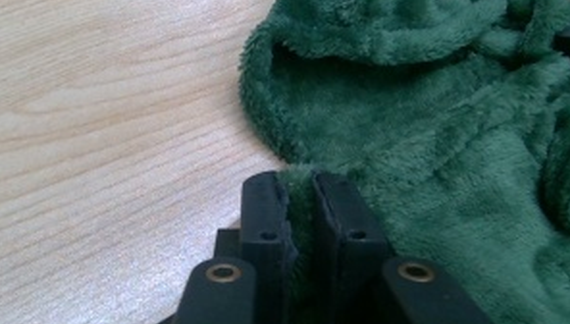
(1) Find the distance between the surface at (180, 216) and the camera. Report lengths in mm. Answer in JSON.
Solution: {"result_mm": 109}
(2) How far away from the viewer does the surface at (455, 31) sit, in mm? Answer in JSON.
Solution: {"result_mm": 138}
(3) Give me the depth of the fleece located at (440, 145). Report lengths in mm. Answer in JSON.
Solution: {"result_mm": 102}
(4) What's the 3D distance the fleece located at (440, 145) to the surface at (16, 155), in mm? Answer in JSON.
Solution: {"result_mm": 108}
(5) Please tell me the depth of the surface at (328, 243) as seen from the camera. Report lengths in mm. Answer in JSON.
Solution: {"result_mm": 79}
